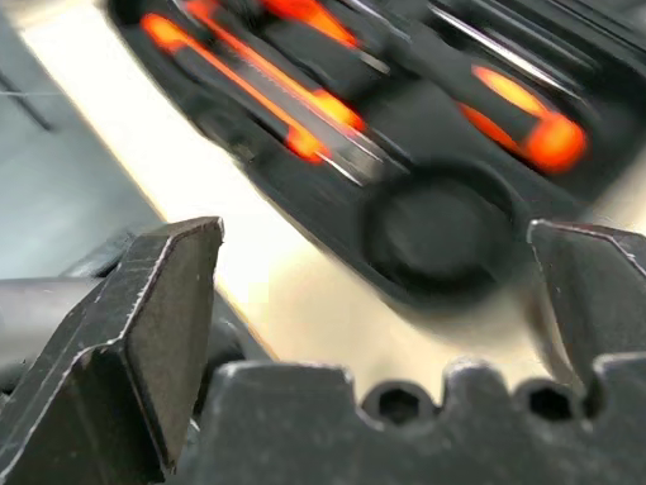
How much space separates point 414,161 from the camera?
19.4cm

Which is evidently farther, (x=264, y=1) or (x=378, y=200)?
(x=264, y=1)

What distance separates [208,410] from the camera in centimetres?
5.0

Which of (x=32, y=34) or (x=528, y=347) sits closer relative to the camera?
(x=528, y=347)

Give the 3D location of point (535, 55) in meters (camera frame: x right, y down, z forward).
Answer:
(0.093, -0.083, 0.213)

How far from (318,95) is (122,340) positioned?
170mm

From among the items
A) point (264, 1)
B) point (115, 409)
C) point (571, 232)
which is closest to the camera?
point (115, 409)

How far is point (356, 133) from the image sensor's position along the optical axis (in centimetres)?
20.3

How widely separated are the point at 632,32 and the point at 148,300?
225 mm

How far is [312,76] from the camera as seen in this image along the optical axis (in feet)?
0.722

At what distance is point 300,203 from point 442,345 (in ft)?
0.233

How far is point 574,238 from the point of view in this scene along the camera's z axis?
83mm

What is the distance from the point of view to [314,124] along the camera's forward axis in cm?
20.5

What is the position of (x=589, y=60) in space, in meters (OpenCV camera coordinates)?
(0.113, -0.077, 0.204)

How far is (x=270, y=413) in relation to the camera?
49 millimetres

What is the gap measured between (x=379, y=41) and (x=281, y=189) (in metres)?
0.087

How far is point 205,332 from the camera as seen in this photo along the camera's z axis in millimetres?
91

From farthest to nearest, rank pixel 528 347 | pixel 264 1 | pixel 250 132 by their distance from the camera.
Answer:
pixel 264 1 → pixel 250 132 → pixel 528 347

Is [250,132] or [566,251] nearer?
[566,251]

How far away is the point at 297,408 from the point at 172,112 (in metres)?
0.215

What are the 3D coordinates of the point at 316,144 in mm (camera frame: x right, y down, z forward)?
(-2, -39, 201)

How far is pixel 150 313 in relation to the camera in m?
0.065

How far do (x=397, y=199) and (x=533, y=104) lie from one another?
6.6 centimetres
